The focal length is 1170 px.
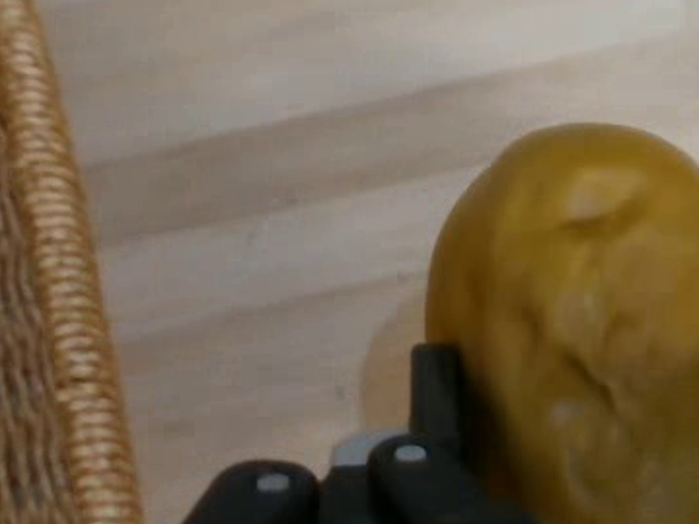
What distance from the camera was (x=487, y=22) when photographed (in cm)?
31.3

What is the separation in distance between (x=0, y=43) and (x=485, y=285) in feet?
0.39

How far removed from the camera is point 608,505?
156 millimetres

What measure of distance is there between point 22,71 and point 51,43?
9.5 cm

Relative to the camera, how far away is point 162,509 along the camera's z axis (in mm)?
281

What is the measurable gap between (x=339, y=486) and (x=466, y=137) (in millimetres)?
174

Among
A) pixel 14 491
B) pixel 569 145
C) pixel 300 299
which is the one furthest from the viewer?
pixel 300 299

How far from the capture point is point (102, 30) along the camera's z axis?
322mm

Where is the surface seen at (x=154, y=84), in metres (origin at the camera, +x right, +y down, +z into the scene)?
(-0.052, -0.048, 0.316)

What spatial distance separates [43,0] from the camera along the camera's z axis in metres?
0.33

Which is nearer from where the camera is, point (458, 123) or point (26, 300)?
point (26, 300)

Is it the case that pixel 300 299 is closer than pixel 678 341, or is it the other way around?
pixel 678 341

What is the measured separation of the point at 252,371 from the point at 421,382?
0.417 feet

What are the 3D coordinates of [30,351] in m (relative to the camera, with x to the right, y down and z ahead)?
(-0.074, 0.021, 0.278)

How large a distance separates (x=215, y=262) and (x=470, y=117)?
0.248 ft

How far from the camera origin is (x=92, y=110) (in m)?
0.32

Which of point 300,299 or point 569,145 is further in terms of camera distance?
point 300,299

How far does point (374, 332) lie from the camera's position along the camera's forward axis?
289 mm

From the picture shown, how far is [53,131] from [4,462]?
0.284ft

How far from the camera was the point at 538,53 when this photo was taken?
12.15 inches

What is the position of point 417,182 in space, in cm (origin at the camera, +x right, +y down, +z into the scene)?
(1.7, -2.0, 30.0)

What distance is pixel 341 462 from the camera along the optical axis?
14.9 cm

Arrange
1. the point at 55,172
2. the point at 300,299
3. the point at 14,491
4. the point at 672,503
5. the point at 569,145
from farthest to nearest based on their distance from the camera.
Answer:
the point at 300,299 → the point at 14,491 → the point at 55,172 → the point at 569,145 → the point at 672,503
